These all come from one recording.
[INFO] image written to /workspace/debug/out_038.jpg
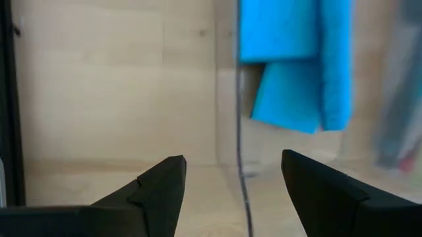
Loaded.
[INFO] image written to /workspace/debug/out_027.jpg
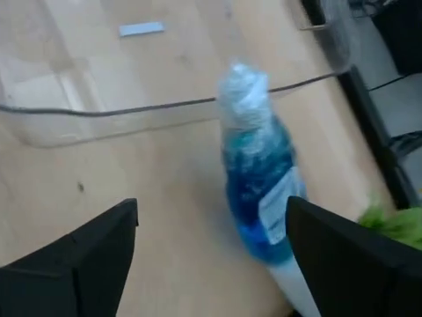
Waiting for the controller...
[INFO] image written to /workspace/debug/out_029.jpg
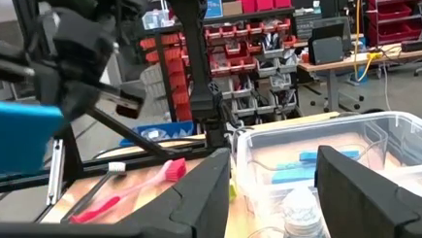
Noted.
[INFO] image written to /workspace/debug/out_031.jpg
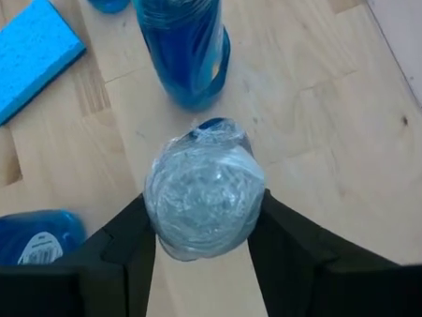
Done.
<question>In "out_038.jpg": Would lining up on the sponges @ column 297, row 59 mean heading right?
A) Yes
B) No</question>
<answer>A</answer>
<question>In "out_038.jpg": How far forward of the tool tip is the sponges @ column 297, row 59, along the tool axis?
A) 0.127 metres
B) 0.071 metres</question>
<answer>B</answer>
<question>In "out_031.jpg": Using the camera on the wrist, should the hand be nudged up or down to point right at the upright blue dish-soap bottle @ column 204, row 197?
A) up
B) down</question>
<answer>A</answer>
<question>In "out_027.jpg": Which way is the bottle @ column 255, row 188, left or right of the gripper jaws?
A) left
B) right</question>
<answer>B</answer>
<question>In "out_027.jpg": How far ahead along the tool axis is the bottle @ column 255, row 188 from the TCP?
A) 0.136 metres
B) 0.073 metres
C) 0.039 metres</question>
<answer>B</answer>
